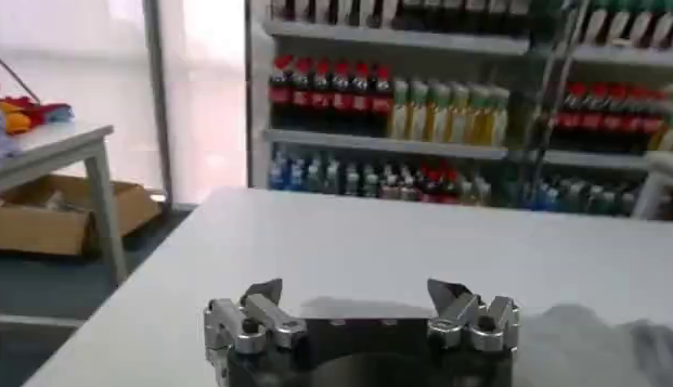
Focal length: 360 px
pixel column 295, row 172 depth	4.5 feet
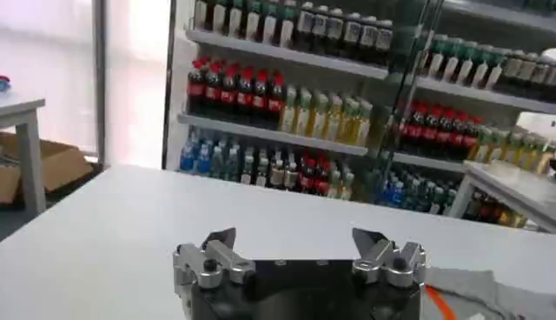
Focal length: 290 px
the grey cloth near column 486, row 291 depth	1.3 feet
